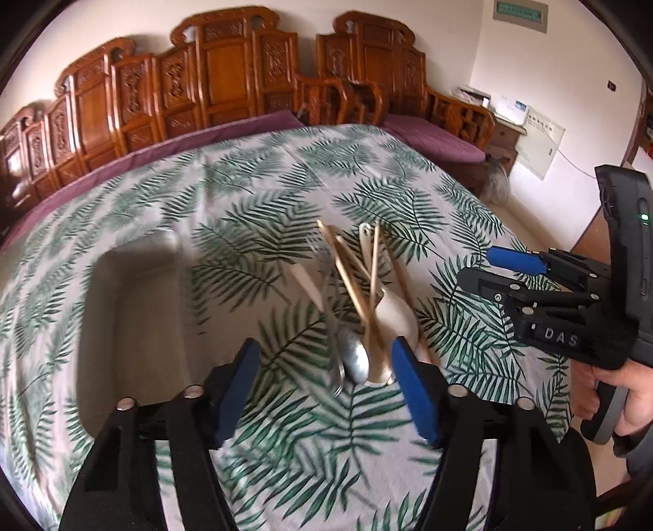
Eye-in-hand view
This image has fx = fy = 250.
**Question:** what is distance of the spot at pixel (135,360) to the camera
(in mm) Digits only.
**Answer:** 187

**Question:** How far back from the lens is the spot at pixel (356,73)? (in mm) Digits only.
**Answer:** 994

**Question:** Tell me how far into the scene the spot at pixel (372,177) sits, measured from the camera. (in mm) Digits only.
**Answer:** 422

